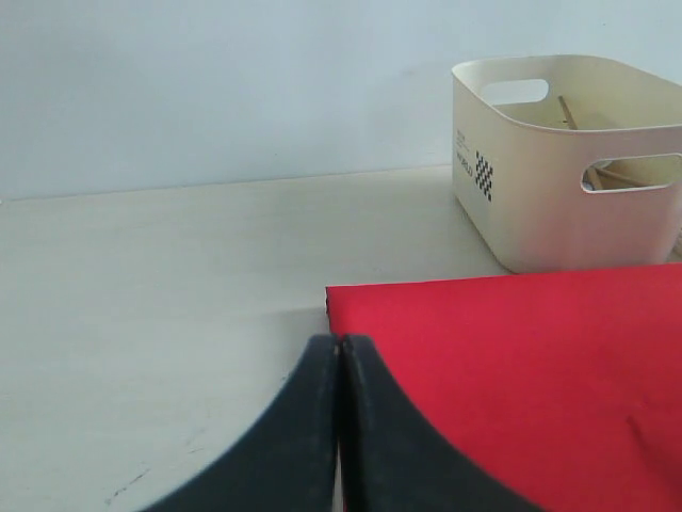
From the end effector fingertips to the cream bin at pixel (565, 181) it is 35 cm.
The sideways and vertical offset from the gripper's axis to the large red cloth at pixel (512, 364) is 12 cm to the right and 14 cm down.
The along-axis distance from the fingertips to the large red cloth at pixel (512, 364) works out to 20 cm.
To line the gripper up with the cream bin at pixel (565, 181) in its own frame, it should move 17 cm to the right and 4 cm down.
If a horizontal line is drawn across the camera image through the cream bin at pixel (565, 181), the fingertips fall below it.
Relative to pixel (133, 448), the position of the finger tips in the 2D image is higher.
